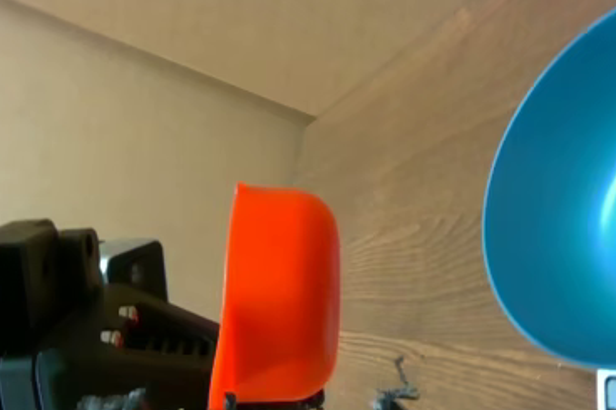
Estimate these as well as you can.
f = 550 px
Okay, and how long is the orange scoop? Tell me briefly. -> around 5.4cm
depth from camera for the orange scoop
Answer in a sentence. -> The depth is 13.0cm.
